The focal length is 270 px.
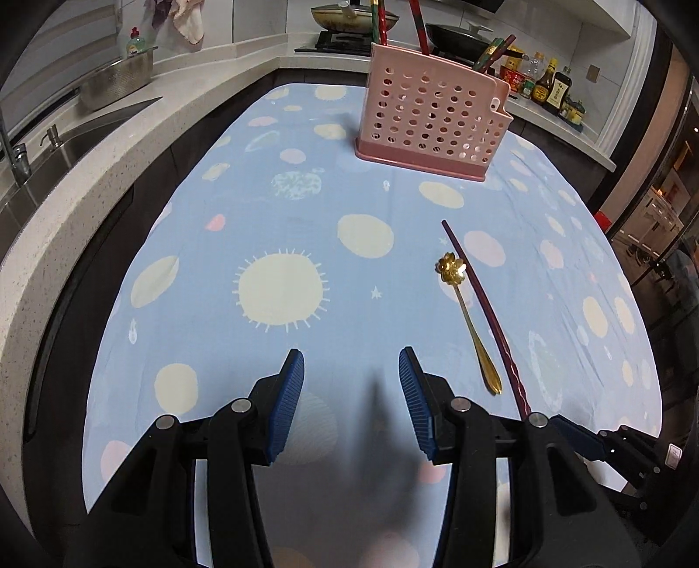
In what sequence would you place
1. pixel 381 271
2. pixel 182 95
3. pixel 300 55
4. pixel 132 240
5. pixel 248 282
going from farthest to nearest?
pixel 300 55 > pixel 182 95 > pixel 132 240 > pixel 381 271 > pixel 248 282

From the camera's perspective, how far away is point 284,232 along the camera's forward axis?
21.7 cm

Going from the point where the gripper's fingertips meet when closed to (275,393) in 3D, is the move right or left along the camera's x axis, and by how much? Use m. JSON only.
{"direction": "left", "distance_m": 0.026}

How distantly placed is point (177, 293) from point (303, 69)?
2.402 feet

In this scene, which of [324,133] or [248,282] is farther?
[324,133]

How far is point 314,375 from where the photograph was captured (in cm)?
15.7

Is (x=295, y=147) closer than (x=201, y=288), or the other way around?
(x=201, y=288)

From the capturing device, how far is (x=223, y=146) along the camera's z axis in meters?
0.291

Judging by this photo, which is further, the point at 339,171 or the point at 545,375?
the point at 339,171

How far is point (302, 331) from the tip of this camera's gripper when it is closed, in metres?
0.052

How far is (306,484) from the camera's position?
0.118 m

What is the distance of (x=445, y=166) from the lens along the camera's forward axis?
0.306 m

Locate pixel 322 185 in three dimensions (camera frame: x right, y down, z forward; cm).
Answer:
(-2.8, -9.8, 25.8)

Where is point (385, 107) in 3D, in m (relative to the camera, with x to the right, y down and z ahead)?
(0.039, -0.193, 0.248)

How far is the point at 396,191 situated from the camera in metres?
0.270

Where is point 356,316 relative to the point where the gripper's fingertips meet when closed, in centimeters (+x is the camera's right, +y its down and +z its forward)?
(0.5, -1.2, 5.3)

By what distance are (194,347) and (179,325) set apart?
21 millimetres

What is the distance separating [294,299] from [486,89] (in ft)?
0.963

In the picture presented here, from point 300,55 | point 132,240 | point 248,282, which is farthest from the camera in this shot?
point 300,55

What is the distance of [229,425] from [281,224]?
0.182 metres

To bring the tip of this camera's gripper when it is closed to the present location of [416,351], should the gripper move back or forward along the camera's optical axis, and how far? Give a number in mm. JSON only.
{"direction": "forward", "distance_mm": 43}

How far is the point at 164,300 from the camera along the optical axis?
167 millimetres

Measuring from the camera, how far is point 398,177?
0.287 m

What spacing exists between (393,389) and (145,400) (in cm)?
16.5

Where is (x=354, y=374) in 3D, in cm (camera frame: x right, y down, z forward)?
(0.3, 5.6, 16.0)

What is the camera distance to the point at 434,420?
0.073 m

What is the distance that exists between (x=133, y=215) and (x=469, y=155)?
0.414 m
